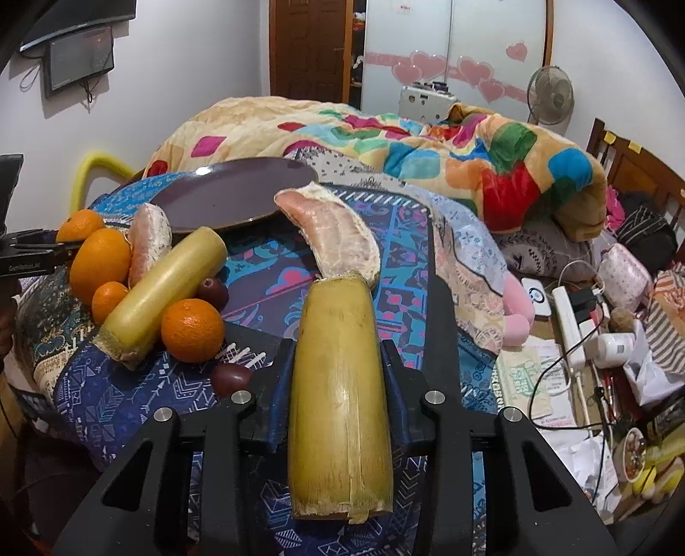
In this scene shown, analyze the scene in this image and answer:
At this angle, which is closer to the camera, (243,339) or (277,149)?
(243,339)

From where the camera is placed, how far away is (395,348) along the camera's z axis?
0.104 meters

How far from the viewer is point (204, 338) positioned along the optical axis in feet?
0.393

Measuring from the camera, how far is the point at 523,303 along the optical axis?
367mm

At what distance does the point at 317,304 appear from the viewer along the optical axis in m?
0.118

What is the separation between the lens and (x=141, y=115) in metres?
0.993

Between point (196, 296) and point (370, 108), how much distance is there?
208.3cm

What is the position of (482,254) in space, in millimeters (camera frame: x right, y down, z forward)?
(258, -51, 410)

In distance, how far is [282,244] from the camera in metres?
0.211

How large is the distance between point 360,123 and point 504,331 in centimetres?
81.8

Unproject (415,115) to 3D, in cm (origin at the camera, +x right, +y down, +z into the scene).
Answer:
(51.0, -105.9, 136.7)

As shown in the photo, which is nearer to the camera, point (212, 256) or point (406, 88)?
point (212, 256)

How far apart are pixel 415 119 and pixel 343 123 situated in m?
0.948

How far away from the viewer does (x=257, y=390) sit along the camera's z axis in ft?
0.260

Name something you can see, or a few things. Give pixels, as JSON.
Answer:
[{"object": "power strip", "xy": [572, 321]}]

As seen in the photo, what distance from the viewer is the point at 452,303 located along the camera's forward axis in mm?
186

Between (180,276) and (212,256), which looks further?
(212,256)

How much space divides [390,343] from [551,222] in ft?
2.000
